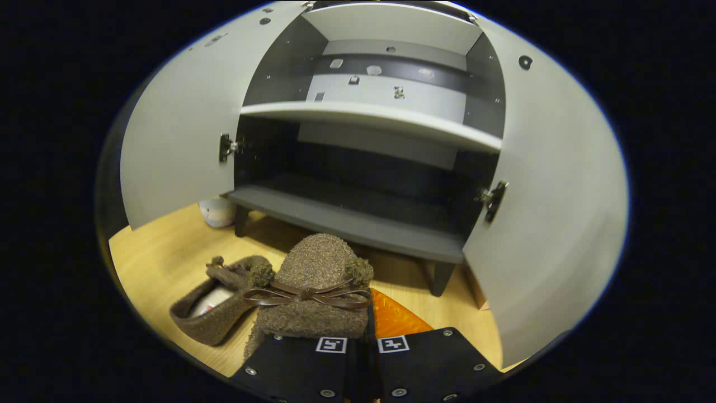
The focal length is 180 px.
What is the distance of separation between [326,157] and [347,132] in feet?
0.349

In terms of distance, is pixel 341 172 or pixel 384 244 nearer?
pixel 384 244

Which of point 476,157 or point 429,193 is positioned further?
point 429,193

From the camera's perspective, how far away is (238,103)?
0.236 meters

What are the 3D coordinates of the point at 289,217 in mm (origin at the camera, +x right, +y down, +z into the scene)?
(-111, 21, 272)

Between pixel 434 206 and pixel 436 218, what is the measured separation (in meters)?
0.091

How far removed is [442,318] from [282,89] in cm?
68.7

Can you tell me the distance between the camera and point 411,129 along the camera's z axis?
0.286 meters

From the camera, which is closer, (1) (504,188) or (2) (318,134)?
(1) (504,188)

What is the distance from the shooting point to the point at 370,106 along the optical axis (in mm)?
218

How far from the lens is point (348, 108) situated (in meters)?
0.225

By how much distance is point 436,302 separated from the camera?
259 mm

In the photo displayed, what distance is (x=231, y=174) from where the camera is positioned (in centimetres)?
29.8

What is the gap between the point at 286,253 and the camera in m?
0.340

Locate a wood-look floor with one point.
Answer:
(161,251)

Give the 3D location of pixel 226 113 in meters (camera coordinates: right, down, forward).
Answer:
(-0.248, -0.197, 0.222)

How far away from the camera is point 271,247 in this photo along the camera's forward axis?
1.127 ft

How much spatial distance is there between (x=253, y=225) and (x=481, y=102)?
26.54 inches
